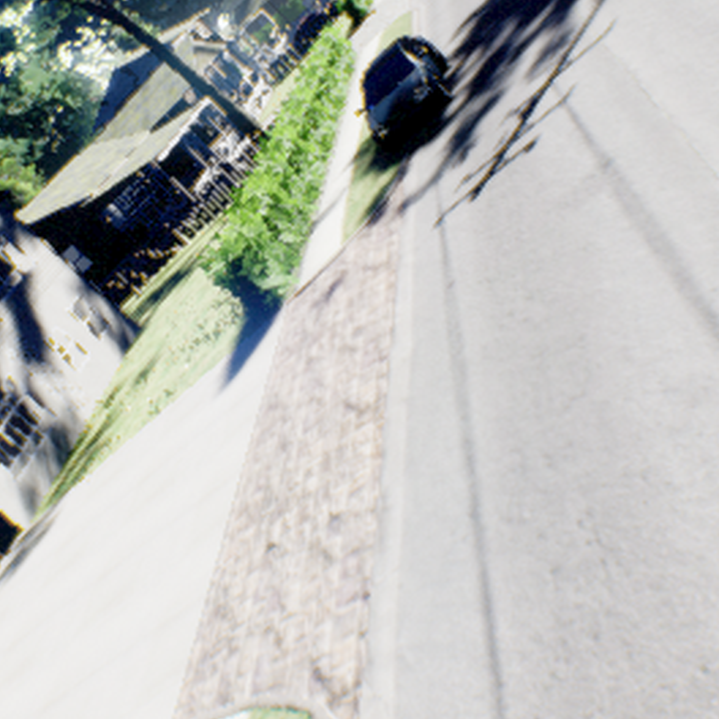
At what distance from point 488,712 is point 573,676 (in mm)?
745

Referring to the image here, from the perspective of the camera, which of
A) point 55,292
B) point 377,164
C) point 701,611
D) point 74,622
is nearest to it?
point 701,611

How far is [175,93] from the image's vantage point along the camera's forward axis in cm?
4845

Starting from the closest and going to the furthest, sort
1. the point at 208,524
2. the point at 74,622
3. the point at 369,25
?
1. the point at 208,524
2. the point at 74,622
3. the point at 369,25

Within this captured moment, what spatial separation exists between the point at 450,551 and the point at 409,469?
64.1 inches

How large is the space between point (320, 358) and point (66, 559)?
7463 mm

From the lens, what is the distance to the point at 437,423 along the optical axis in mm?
10522

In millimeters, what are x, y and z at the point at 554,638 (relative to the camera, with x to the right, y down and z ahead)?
(1338, 1942, 7185)

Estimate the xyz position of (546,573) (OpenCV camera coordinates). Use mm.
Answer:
(1395, 1597, 7682)

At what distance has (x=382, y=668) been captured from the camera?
8.41 m

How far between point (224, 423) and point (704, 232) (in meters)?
9.60

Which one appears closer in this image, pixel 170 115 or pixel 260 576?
pixel 260 576

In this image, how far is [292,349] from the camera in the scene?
53.2ft

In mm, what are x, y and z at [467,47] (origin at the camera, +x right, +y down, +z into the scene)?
(2773, -8215, 22407)

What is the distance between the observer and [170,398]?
20715mm

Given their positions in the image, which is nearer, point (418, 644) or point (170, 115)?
point (418, 644)

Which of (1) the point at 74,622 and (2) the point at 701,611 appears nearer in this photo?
(2) the point at 701,611

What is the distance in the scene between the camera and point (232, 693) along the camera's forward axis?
9891 mm

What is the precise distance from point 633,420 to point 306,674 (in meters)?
3.95

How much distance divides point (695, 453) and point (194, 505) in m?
9.15

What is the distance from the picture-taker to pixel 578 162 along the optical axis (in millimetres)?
12418

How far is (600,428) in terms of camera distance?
8339mm

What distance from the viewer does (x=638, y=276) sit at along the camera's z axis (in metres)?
9.46
